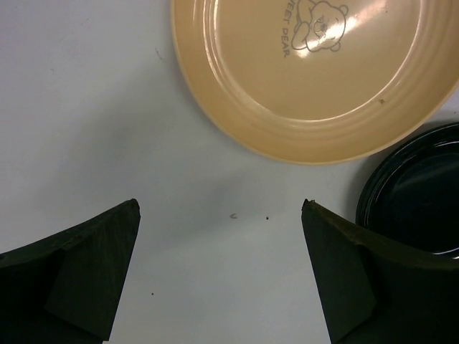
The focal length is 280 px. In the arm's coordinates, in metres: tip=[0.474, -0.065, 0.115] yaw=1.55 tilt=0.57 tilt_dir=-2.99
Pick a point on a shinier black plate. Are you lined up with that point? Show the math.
Shinier black plate: pixel (409, 202)
Going straight down, the gripper lands at: (237, 158)
Gap right in the picture ≈ 0.148 m
Gap up in the picture ≈ -0.036 m
Picture right, in the arm's axes = (cos(yaw), sin(yaw)) = (cos(1.55), sin(1.55)) = (0.021, 1.000)
Picture up, in the arm's axes = (-sin(yaw), cos(yaw)) = (-1.000, 0.021)
Move = gap right · picture right + gap up · picture up = 0.148 · (0.021, 1.000) + (-0.036) · (-1.000, 0.021) = (0.039, 0.147) m
Goal = tip + move = (0.474, -0.065) + (0.039, 0.147) = (0.513, 0.082) m
Length of the move = √(0.039² + 0.147²) = 0.152 m
Lined up (within 0.02 m)? 0.152 ≥ 0.02, so no
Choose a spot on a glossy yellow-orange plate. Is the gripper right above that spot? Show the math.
Glossy yellow-orange plate: pixel (310, 82)
Going straight down, the gripper lands at: (237, 158)
Gap right in the picture ≈ 0.057 m
Gap up in the picture ≈ 0.063 m
Picture right, in the arm's axes = (cos(yaw), sin(yaw)) = (cos(1.55), sin(1.55)) = (0.021, 1.000)
Picture up, in the arm's axes = (-sin(yaw), cos(yaw)) = (-1.000, 0.021)
Move = gap right · picture right + gap up · picture up = 0.057 · (0.021, 1.000) + 0.063 · (-1.000, 0.021) = (-0.062, 0.058) m
Goal = tip + move = (0.474, -0.065) + (-0.062, 0.058) = (0.412, -0.007) m
Length of the move = √((-0.062)² + 0.058²) = 0.085 m
Lined up (within 0.02 m)? 0.085 ≥ 0.02, so no
